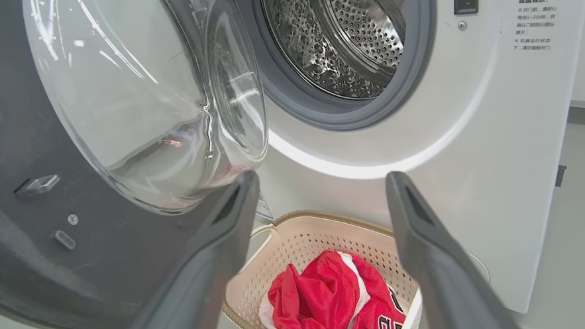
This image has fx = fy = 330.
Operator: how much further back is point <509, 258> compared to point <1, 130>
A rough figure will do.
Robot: 24 cm
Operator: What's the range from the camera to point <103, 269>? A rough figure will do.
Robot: 23 cm
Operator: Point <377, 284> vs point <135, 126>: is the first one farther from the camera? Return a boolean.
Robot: true
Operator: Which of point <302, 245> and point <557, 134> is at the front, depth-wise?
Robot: point <557, 134>
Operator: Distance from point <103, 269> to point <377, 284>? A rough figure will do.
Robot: 43 cm
